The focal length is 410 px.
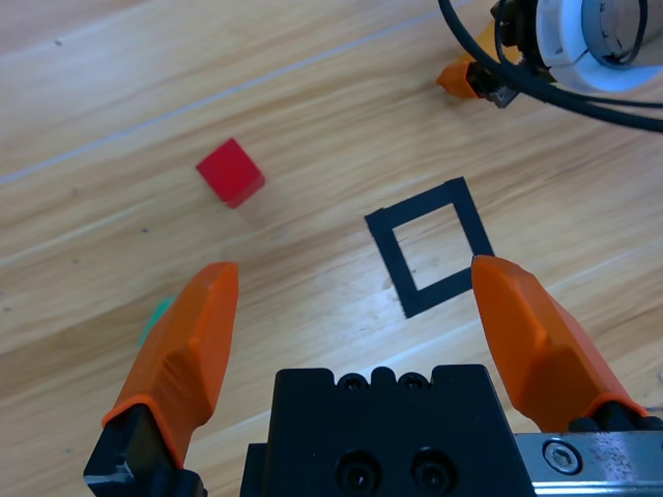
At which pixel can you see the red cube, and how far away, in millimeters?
(229, 172), 330 millimeters

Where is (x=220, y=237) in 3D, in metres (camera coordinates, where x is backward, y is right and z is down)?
(-0.370, -0.100, -0.013)

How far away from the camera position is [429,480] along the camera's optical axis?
2.55 inches

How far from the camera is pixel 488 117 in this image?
386 millimetres

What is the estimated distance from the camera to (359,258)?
377 mm

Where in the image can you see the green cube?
[155,319]

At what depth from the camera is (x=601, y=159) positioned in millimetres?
393

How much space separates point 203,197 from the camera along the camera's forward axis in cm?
36.9

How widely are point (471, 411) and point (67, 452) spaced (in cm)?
41.4

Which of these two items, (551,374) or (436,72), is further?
(436,72)

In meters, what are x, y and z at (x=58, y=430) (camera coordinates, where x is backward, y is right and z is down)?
(-0.358, -0.242, 0.159)

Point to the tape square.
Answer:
[431,245]

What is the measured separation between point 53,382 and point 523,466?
0.413m

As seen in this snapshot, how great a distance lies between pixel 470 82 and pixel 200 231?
0.847 ft

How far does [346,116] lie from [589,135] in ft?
0.782

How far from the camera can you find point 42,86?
36.2 cm

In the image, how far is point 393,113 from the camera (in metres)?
0.381

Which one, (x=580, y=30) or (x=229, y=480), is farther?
(x=229, y=480)

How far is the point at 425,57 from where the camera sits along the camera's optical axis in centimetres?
38.3

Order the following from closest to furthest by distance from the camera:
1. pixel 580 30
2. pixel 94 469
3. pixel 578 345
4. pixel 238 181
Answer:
pixel 94 469 → pixel 578 345 → pixel 580 30 → pixel 238 181
